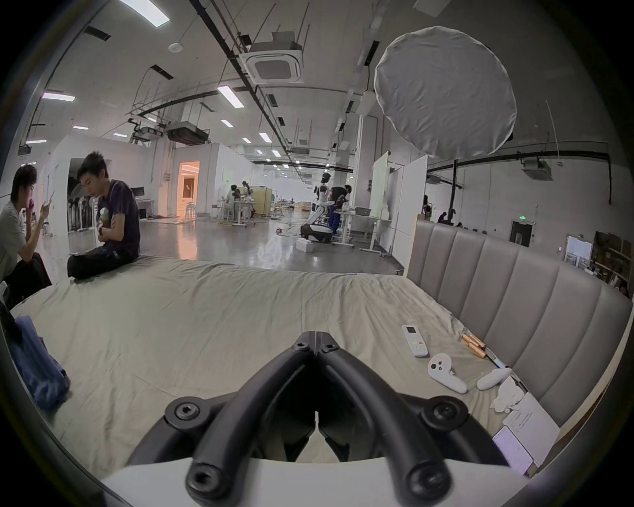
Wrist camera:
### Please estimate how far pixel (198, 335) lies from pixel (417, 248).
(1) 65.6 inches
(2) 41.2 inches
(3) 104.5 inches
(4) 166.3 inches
(2) 41.2 inches

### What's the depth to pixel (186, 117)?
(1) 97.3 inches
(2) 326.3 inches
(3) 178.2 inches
(3) 178.2 inches

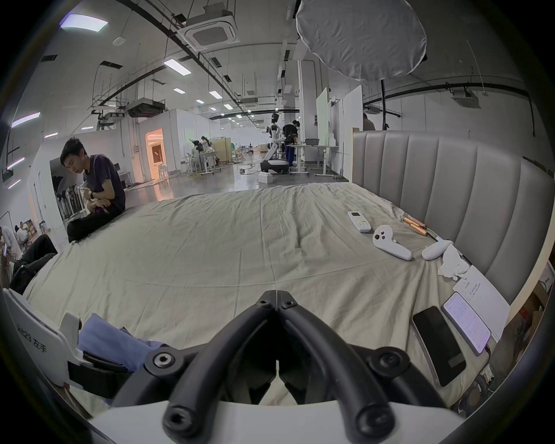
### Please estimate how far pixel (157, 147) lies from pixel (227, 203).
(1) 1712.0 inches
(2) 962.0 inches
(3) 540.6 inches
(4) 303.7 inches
(4) 303.7 inches

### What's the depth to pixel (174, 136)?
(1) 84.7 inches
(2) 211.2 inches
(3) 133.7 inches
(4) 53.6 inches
(2) 211.2 inches

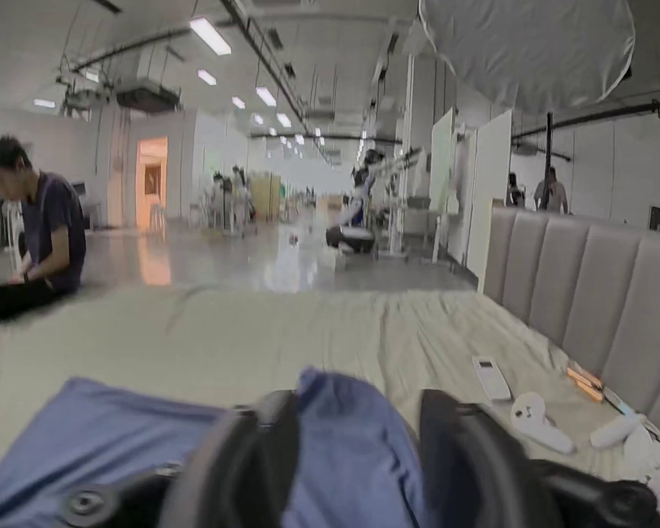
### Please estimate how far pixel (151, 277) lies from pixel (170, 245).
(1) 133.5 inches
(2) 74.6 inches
(2) 74.6 inches

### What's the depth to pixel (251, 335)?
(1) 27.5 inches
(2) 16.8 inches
(1) 27.5 inches

